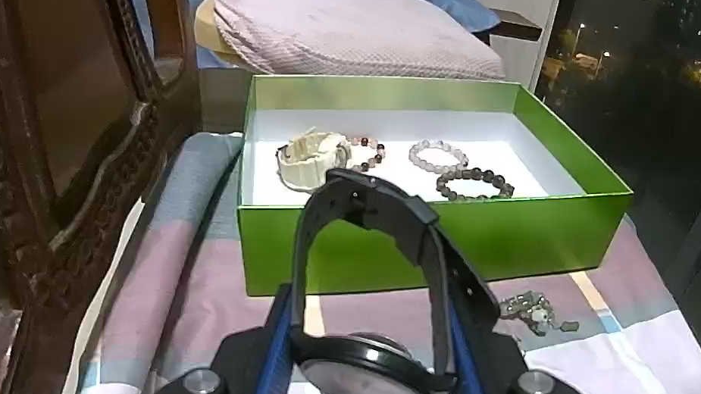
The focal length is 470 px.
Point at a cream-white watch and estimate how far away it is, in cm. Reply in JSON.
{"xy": [309, 155], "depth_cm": 41.0}
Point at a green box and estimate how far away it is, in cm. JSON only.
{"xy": [507, 237], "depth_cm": 29.7}
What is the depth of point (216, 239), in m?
0.327
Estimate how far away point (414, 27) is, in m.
0.599
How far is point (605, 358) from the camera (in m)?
0.265
